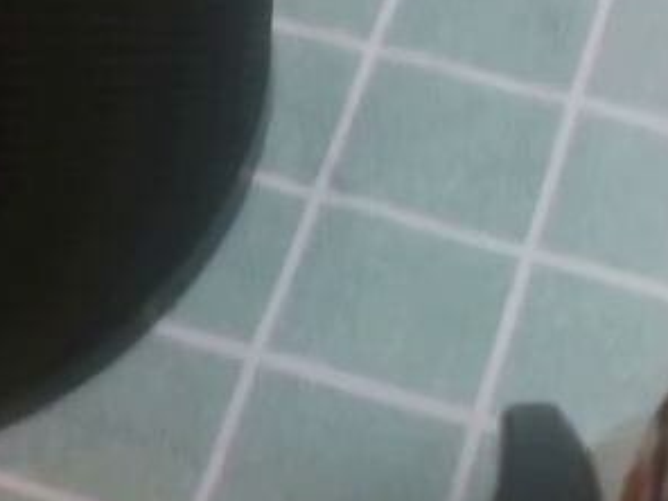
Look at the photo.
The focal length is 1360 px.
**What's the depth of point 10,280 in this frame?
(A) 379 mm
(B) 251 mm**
(B) 251 mm

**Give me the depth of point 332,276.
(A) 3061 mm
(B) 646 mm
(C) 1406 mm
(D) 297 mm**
(D) 297 mm

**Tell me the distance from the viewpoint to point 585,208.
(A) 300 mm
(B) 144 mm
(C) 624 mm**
(A) 300 mm

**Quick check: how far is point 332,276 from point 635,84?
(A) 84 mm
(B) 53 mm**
(A) 84 mm

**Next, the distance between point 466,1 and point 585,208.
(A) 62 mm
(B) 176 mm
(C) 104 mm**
(A) 62 mm

